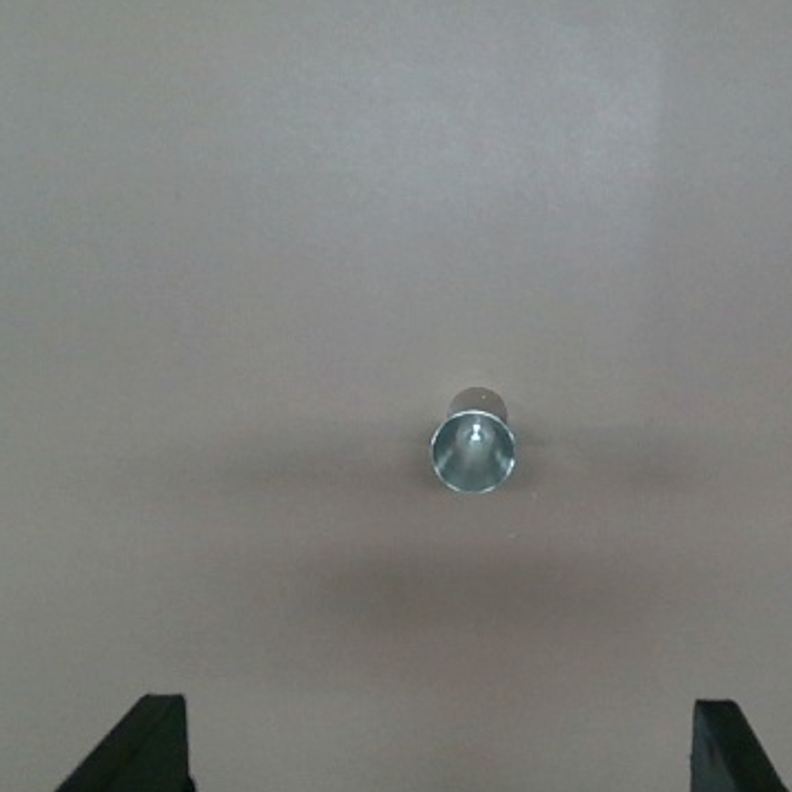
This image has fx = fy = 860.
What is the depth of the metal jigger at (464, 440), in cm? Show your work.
True size ≈ 4.8 cm
Edge pixels: (432, 440), (514, 440)
Size in the image = 514 - 432 = 82 px
Distance from the camera = focal length · true size / size in the image = 860 · 4.8 / 82 = 50.3 cm
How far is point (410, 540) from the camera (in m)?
0.611
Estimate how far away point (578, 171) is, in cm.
57.2
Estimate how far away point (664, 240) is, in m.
0.581
